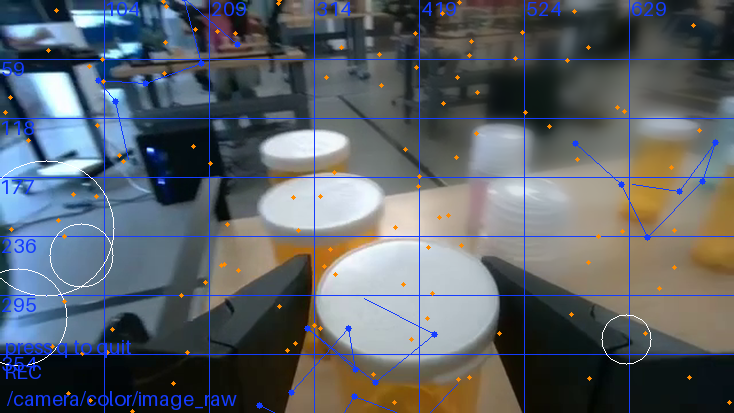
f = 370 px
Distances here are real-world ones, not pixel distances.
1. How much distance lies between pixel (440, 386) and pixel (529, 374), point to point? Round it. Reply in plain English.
The straight-line distance between pixel (440, 386) and pixel (529, 374) is 2 centimeters.
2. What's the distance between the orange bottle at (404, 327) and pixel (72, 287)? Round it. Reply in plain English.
The segment joining the orange bottle at (404, 327) and pixel (72, 287) has a length of 231 centimeters.
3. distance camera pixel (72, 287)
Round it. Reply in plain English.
In this image, the depth of pixel (72, 287) is roughly 182 centimeters.
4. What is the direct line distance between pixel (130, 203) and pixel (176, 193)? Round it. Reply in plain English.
From pixel (130, 203) to pixel (176, 193) it is 32 centimeters.
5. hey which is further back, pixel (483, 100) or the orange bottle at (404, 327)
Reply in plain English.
Seen from the camera, of pixel (483, 100) and the orange bottle at (404, 327) the further one is pixel (483, 100).
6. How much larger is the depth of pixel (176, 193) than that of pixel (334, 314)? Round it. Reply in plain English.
The front-to-back separation from pixel (334, 314) back to pixel (176, 193) is 256 centimeters.
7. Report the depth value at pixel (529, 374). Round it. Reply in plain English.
In this image, the depth of pixel (529, 374) is roughly 8 centimeters.
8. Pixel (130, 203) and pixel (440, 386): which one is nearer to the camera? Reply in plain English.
Comparing how far pixel (130, 203) and pixel (440, 386) are from the camera, the nearer is pixel (440, 386).
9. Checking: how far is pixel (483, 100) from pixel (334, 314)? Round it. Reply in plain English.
In the real scene, pixel (483, 100) and pixel (334, 314) are separated by 386 centimeters, point to point.
